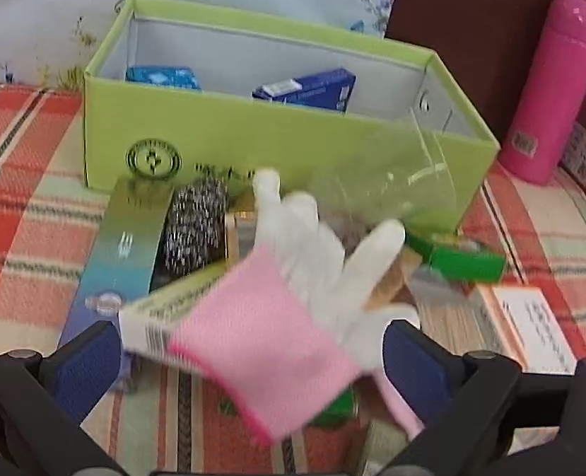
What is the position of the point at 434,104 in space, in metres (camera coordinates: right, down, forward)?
(0.124, -0.114, 0.436)

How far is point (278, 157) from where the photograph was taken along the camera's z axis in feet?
1.083

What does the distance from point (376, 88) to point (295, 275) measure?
29.3cm

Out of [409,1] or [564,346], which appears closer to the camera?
[564,346]

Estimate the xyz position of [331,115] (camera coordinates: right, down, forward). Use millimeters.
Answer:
(24, -73, 310)

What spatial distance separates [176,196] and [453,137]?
0.182 meters

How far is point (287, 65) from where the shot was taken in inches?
17.40

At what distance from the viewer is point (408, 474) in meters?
0.067

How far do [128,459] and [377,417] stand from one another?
127mm

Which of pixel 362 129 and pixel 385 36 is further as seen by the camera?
pixel 385 36

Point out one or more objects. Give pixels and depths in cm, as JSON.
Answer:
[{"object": "steel scourer", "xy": [196, 220], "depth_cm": 29.6}, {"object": "glove", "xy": [294, 288], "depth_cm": 22.0}, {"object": "green box", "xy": [258, 138], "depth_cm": 31.9}, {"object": "flat packet", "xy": [116, 259], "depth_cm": 27.4}]

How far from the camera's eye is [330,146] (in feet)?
1.073

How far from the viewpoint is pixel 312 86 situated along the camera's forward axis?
0.406m

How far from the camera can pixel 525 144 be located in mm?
487

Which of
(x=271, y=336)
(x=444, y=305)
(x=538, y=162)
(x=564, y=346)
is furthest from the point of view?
(x=538, y=162)

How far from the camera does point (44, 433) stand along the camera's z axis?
7.0 centimetres

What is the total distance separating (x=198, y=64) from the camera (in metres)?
0.435

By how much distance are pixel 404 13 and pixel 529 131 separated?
17.1 cm
